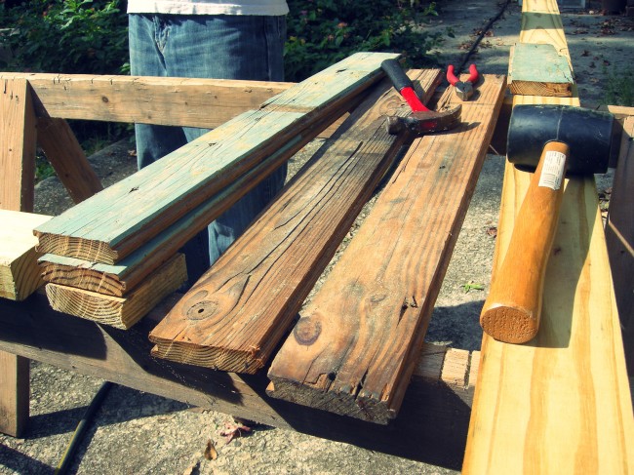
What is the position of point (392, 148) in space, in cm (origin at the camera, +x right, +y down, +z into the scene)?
(22, -26, 189)

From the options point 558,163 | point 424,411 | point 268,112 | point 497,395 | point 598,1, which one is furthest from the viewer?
point 598,1

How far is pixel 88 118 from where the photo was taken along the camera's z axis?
2.60 meters

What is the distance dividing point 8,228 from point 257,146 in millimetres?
629

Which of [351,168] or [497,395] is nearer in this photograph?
[497,395]

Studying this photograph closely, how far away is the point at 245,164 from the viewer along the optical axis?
1.63 meters

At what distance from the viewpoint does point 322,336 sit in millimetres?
1060

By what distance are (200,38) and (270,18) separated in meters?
0.27

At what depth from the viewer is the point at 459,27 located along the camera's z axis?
10.1m

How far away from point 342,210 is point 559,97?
114cm

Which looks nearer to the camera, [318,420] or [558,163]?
[318,420]

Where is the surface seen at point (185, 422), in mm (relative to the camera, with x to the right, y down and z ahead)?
(-569, 803, 2793)

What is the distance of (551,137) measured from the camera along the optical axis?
1.71 meters

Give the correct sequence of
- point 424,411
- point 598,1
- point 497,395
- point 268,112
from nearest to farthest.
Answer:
point 497,395, point 424,411, point 268,112, point 598,1

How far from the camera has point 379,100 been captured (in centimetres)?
229

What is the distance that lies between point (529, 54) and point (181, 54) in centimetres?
139

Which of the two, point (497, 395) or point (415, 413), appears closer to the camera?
point (497, 395)

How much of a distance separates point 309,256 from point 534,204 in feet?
1.64

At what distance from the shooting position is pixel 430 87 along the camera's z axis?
8.08ft

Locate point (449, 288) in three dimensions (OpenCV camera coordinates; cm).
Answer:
(75, 29, 365)

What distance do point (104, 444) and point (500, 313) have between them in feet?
7.10

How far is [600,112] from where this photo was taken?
1796mm

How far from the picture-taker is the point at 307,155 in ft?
17.5
